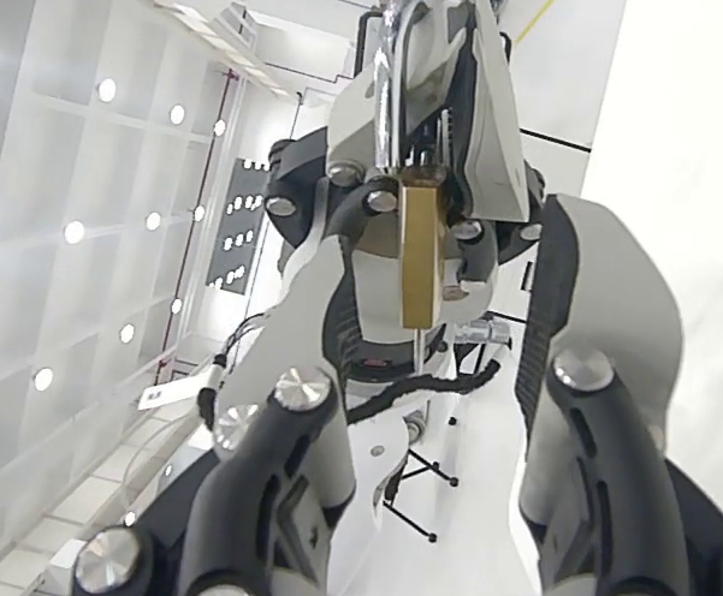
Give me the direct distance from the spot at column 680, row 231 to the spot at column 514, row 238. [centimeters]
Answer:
~22.9 centimeters
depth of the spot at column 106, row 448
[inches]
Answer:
~228.5 inches
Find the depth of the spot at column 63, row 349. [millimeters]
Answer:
~5110 millimeters
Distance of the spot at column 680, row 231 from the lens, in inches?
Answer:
~13.3 inches
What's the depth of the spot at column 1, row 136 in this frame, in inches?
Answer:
~147.4 inches
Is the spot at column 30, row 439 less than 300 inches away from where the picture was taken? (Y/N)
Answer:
Y
